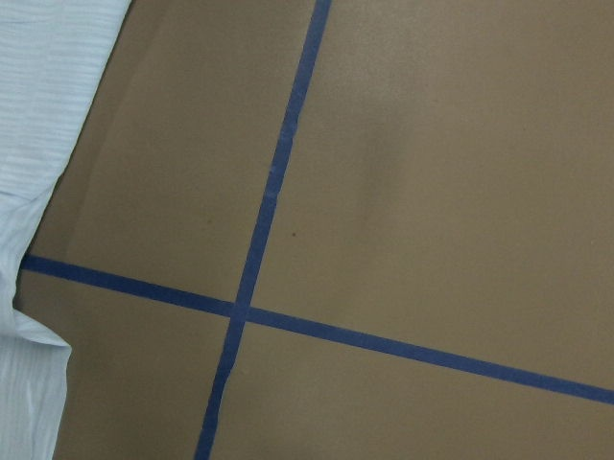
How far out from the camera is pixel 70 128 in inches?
10.44

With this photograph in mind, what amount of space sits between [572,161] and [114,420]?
1.141 feet

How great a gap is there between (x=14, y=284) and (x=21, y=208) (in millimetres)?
44

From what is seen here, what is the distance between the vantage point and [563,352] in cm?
30.9

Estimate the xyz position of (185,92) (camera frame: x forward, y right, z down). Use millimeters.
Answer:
(279, -77, -86)

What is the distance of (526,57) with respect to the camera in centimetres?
30.3

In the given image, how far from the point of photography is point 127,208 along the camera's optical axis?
10.88 inches

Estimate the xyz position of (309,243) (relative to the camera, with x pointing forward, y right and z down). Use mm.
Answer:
(289, 1, 10)

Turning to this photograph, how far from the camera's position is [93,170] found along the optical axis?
27.4 centimetres

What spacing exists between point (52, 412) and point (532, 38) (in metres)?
0.396

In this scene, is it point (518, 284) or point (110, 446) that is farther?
point (518, 284)

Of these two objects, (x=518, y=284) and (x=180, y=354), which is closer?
(x=180, y=354)

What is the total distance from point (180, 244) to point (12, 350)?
118 millimetres

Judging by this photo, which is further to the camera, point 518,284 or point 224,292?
point 518,284

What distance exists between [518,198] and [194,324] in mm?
232

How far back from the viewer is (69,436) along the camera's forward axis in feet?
0.898

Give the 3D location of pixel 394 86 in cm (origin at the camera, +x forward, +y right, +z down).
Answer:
(29.3, 5.7, -9.4)

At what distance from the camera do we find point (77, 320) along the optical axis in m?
0.273

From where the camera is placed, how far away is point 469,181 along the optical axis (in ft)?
0.982

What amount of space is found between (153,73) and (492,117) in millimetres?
224

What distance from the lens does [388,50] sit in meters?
0.293
